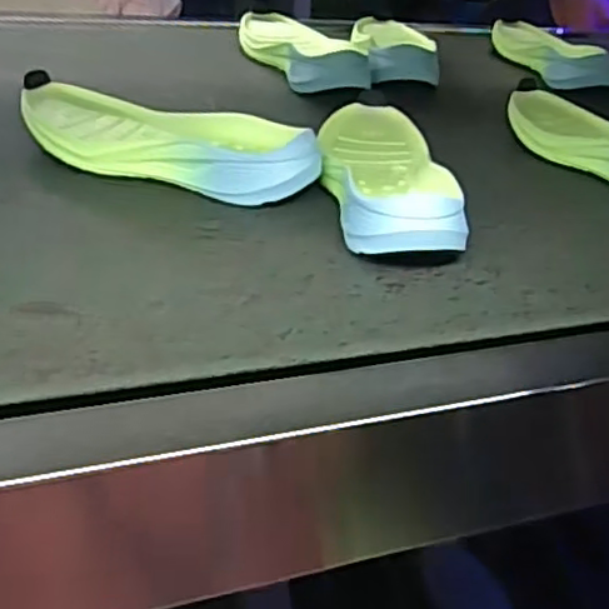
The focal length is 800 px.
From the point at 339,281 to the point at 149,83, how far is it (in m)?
0.40

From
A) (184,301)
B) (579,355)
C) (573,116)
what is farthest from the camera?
(573,116)

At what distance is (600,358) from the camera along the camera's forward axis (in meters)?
0.42

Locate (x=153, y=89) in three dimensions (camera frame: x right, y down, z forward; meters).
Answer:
(-0.141, -0.205, 0.778)

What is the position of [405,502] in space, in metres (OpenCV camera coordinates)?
(0.102, 0.195, 0.792)

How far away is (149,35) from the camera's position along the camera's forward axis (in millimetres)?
896

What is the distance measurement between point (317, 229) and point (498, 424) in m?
0.34

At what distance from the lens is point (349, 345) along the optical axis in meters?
0.43

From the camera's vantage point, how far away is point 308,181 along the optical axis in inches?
22.98

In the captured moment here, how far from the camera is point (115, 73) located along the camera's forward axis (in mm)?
804

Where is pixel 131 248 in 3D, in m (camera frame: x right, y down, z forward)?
(-0.106, -0.036, 0.520)

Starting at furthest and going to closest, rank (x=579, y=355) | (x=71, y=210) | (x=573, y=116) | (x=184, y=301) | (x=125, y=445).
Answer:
(x=573, y=116), (x=71, y=210), (x=184, y=301), (x=579, y=355), (x=125, y=445)

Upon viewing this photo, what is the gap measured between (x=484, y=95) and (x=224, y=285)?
0.49 meters

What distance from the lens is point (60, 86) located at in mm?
676

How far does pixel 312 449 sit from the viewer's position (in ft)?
2.64

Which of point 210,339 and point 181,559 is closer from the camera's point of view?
point 210,339

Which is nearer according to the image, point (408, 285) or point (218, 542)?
point (408, 285)

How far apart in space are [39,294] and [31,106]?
0.798ft

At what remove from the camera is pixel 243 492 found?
79.4cm

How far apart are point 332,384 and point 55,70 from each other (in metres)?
0.53

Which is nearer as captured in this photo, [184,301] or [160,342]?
[160,342]

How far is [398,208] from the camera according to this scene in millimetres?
506

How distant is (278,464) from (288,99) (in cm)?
36.4
